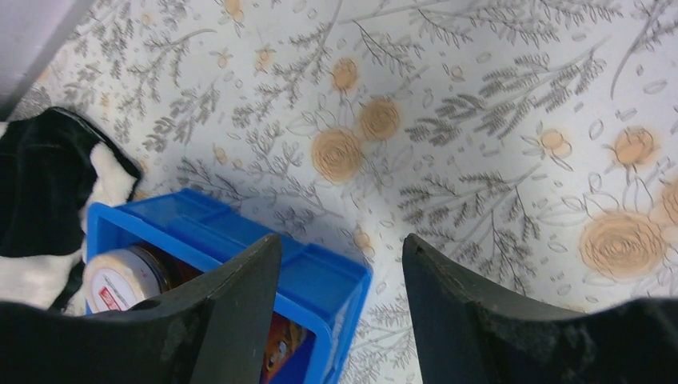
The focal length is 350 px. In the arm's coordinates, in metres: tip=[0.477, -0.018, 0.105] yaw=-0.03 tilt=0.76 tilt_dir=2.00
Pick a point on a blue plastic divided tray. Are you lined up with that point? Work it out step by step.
Blue plastic divided tray: at (185, 222)
Spot straight below the gripper: (398, 194)
Error right in the image: about -0.138 m
Error up in the image: about -0.020 m
Image right, in the arm's axes = (cos(yaw), sin(yaw)) = (cos(-0.03), sin(-0.03)) = (1.000, -0.030)
Image up, in the arm's axes = (-sin(yaw), cos(yaw)) = (0.030, 1.000)
Move = error right * image right + error up * image up = -0.138 * (1.000, -0.030) + (-0.020) * (0.030, 1.000) = (-0.139, -0.016) m
Target = tip + move = (0.477, -0.018) + (-0.139, -0.016) = (0.338, -0.034) m
Distance to move = sqrt((-0.139)^2 + (-0.016)^2) = 0.140 m
Lined up (within 0.02 m)? 0.140 >= 0.02, so no
